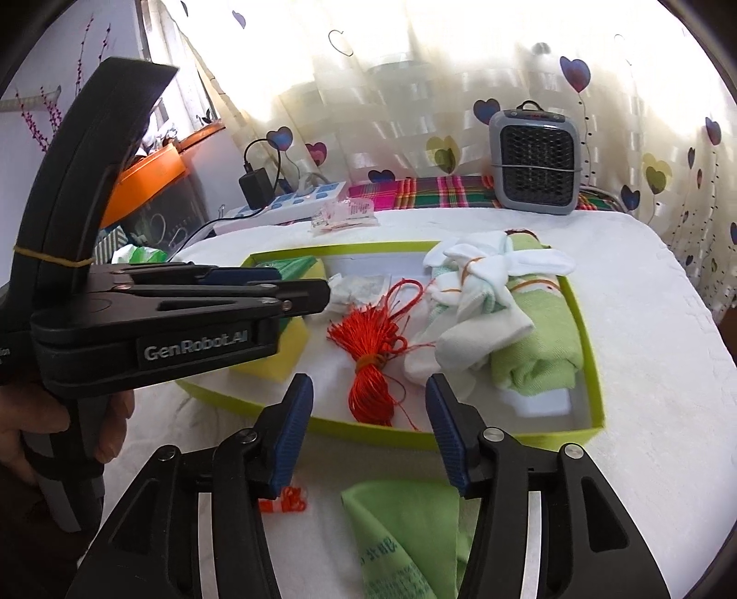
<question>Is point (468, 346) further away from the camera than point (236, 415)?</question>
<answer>no</answer>
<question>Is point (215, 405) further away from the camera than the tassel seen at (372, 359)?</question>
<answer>yes</answer>
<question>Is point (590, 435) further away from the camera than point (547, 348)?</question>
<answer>no</answer>
